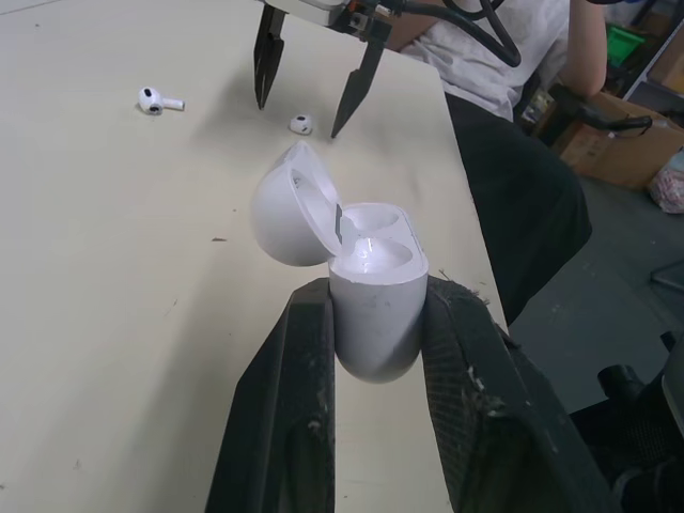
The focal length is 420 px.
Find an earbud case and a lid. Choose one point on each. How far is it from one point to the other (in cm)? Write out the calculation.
Earbud case: at (367, 241), depth ≈ 8.5 cm
Lid: at (295, 202), depth ≈ 7.6 cm
Offset in the image plane ≈ 1.5 cm
Depth offset = 8.5 − 7.6 = 0.9 cm
Total distance = √(offset in the image plane² + depth offset²) = √(1.5² + 0.9²) = 1.7 cm
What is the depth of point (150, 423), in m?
0.142
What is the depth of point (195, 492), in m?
0.132
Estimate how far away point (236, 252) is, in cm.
21.4
